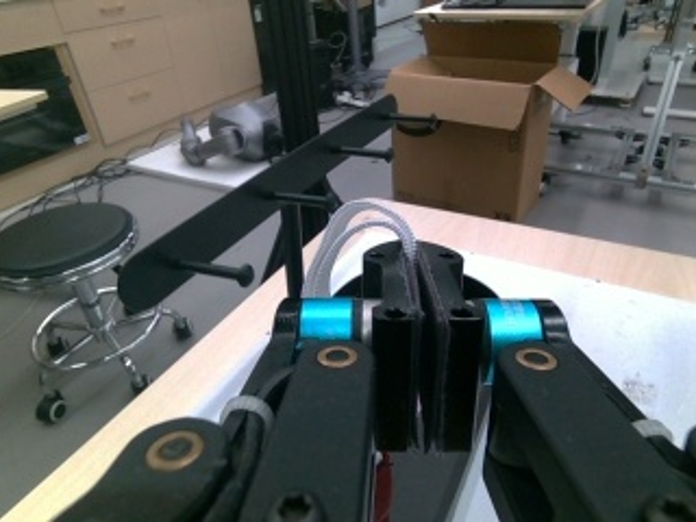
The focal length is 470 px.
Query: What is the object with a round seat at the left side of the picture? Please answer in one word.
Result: Stool
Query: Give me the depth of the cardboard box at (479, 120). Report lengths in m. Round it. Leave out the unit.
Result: 1.5
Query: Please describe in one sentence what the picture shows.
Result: The picture shows a black robotic gripper with bright blue parts above a table, facing a black rack with protruding pegs in a room resembling a laboratory or workshop.
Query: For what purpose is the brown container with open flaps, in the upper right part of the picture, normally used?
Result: Storing or transporting items
